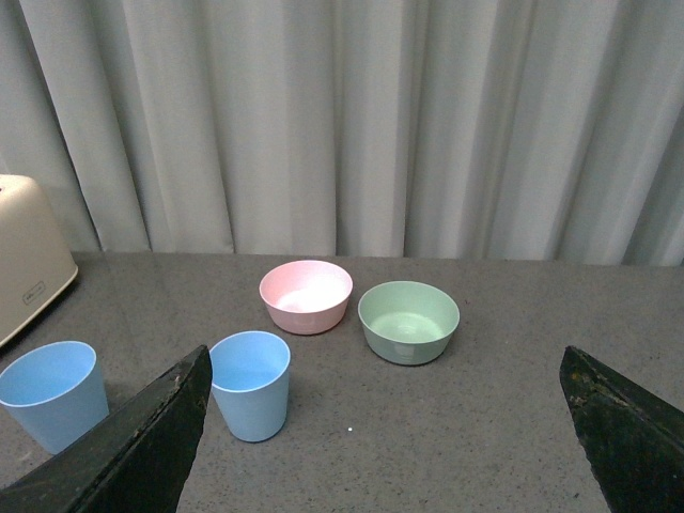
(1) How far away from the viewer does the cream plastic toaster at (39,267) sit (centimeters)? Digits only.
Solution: 55.0
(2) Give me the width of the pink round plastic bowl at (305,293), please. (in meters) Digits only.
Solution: 0.112
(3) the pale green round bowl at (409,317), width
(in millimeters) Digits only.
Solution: 114
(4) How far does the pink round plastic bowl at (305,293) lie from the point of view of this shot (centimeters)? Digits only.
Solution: 60.3
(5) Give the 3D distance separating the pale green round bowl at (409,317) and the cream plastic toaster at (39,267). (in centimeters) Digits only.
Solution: 48.8
